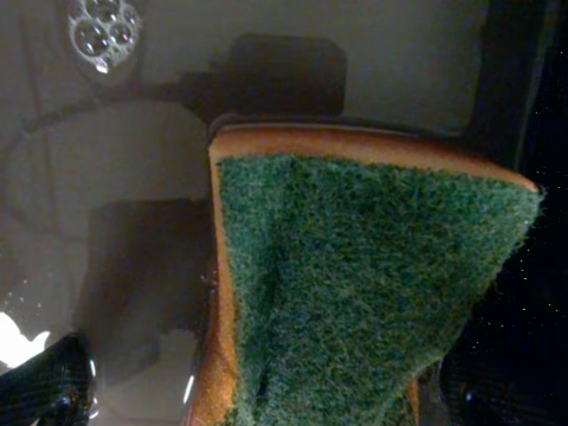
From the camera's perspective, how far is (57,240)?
0.084 metres

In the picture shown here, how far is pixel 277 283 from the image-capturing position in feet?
0.258

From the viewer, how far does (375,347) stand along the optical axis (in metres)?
0.081

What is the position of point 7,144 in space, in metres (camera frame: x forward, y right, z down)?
(0.078, -0.058, -0.014)

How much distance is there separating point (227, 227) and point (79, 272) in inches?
1.62

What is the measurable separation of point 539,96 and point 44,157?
103 mm

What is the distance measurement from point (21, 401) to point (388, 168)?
0.253 ft

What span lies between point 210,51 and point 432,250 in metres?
0.058

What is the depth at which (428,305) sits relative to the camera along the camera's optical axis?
3.10 inches

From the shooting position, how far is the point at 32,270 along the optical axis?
86mm

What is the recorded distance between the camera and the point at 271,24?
2.95 inches

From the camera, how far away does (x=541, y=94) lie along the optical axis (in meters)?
0.078

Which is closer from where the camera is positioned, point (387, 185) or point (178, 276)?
point (387, 185)

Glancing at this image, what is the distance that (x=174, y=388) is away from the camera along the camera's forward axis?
96 mm

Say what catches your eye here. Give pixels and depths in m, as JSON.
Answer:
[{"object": "sponge", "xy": [365, 296], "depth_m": 0.078}]

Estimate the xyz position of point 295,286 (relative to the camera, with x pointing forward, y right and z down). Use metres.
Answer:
(0.079, 0.002, 0.015)
